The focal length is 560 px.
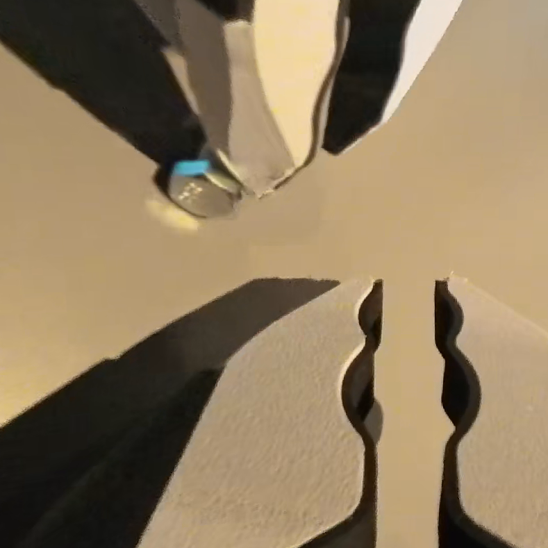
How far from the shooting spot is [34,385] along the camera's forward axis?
0.379 ft

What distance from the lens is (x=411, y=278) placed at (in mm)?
189

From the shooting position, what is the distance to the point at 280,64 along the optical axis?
4.10 inches

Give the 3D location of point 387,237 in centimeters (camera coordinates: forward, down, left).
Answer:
(18.6, -1.2, -4.0)

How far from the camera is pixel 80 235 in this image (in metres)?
0.13

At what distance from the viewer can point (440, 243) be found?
8.02 inches

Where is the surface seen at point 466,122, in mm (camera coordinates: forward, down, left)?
(234, -65, -84)

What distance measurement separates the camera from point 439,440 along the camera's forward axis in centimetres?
18.0

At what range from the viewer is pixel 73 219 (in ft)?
0.42

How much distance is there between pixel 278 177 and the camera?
134mm

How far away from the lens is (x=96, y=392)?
0.12 m
